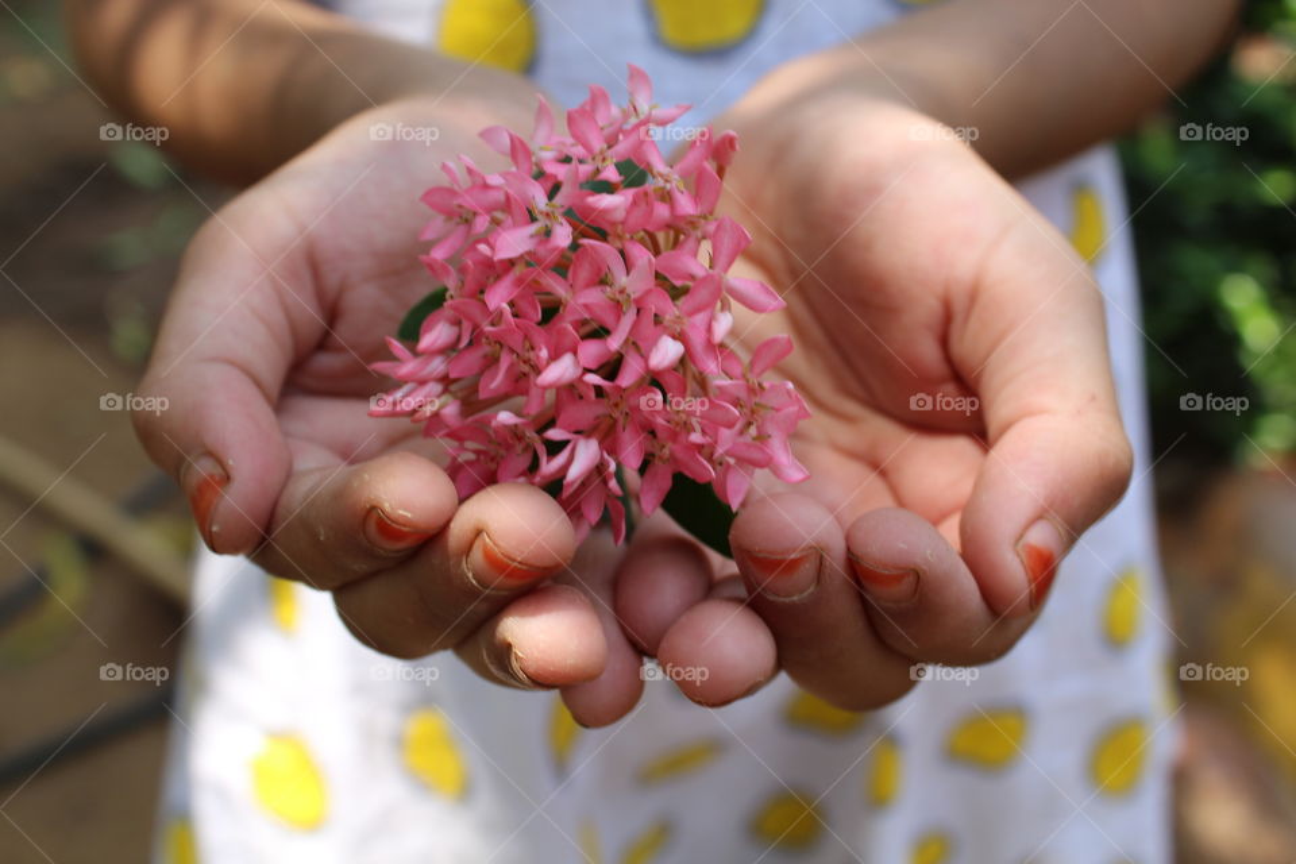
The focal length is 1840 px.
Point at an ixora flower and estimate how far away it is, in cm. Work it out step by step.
Location: (597, 326)
Endpoints: (500, 127), (718, 548)
Size in pixels = √((718 - 500)² + (548 - 127)²) = 474 px
True size ≈ 7.8 cm
Distance from the camera = focal length · true size / size in pixels = 1840 · 7.8 / 474 = 30.3 cm
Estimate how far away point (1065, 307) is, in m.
0.32
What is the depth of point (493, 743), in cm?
38.1
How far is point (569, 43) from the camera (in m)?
0.40
